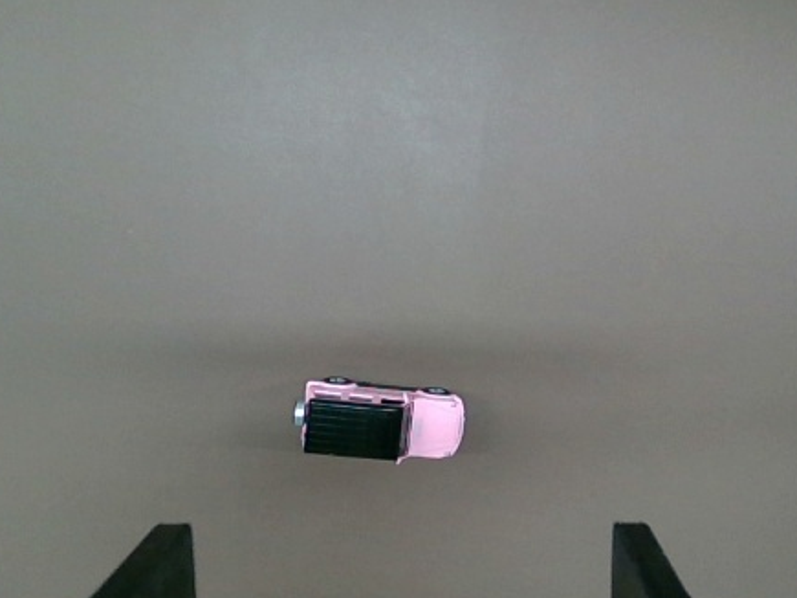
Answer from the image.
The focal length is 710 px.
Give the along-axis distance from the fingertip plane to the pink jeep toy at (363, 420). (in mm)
The pink jeep toy at (363, 420) is 357mm ahead.
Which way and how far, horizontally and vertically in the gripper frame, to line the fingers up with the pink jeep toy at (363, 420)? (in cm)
It's 5.4cm to the left and 8.2cm down in the gripper's frame.
